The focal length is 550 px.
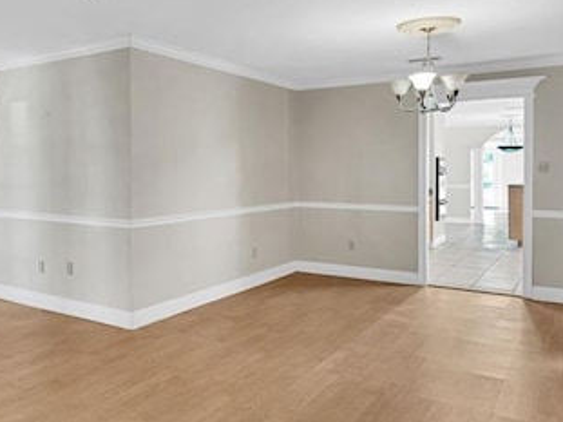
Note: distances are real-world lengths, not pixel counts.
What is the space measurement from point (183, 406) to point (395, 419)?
3.96 ft

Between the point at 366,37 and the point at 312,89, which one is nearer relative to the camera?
the point at 366,37

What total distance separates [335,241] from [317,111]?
1727mm

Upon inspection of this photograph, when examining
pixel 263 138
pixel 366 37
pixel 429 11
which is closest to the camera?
pixel 429 11

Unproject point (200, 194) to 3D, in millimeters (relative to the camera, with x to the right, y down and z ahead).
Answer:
(-860, -173, 5620)

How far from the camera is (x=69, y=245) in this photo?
515cm

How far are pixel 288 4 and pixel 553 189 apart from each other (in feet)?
12.3

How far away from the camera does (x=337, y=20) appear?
4327 millimetres

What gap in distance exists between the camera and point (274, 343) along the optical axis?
4.55 metres

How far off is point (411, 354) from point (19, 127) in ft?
14.3

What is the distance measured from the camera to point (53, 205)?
5.25 meters

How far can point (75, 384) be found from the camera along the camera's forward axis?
3.51m

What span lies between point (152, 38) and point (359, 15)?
5.85 ft

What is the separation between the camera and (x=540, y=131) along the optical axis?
616 centimetres

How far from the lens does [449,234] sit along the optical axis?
39.5 feet

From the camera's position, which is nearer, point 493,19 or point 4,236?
point 493,19

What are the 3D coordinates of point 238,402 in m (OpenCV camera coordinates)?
(-0.28, 1.15, 3.37)

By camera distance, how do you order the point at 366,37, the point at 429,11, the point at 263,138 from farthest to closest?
the point at 263,138
the point at 366,37
the point at 429,11

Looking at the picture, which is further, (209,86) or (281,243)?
(281,243)

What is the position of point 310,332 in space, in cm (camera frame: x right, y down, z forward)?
(22, 103, 488)

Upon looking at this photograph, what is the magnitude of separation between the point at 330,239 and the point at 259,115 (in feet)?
6.35

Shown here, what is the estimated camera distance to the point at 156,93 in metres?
4.94

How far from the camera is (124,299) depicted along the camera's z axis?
189 inches
